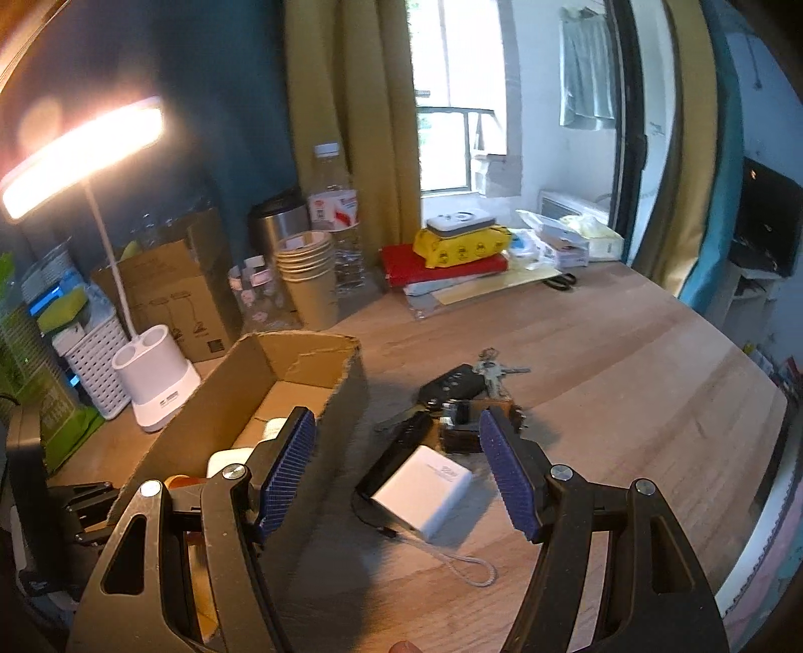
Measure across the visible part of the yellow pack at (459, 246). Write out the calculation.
Actual size ≈ 14.1 cm
Endpoints: (413, 248), (508, 245)
Apparent size = √((508 - 413)² + (248 - 245)²) = 95 px
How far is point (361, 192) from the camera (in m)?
0.429
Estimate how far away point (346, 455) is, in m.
0.245
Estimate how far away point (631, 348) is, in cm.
29.8
